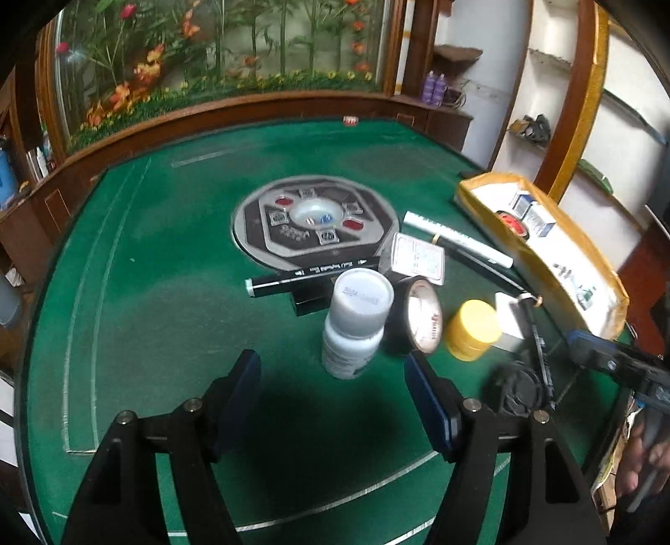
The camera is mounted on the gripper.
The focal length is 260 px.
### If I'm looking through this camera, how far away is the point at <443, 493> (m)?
0.117

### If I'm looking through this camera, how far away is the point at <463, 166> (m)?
0.466

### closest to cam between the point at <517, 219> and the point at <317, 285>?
point at <317, 285>

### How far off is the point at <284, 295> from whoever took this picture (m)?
0.213

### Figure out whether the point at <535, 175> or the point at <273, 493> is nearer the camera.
point at <273, 493>

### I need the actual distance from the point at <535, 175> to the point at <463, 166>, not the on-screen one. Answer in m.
1.058

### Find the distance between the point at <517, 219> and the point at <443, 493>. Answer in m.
0.350

